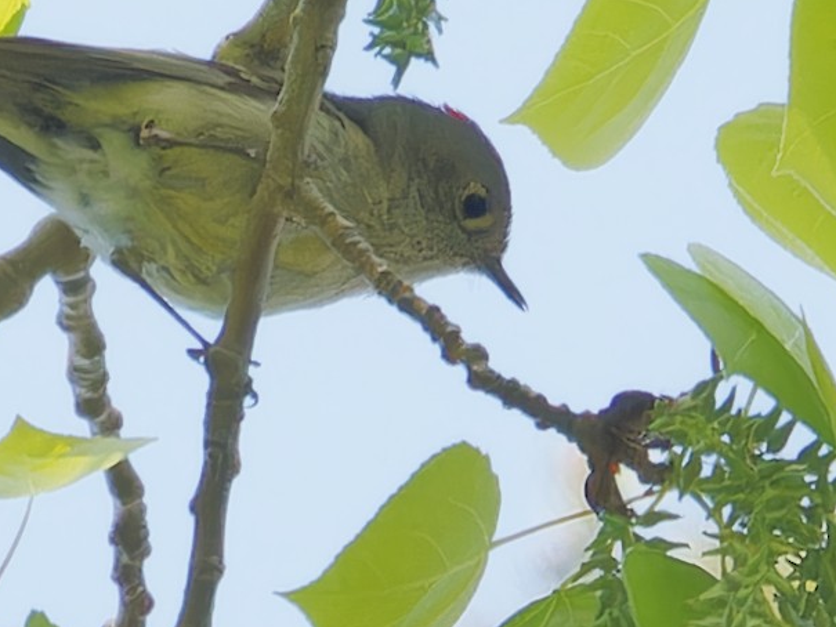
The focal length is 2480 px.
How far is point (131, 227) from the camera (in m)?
0.402
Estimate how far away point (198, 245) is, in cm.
40.3
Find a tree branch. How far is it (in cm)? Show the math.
Location: (481, 376)
Edges: (293, 207), (647, 481)
Apparent span = √((647 − 293)² + (481 − 207)²) = 448 px
Actual span ≈ 5.1 cm
Distance = focal length × actual span / apparent span = 2480 × 5.1 / 448 = 28.2 cm
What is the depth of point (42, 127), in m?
0.409
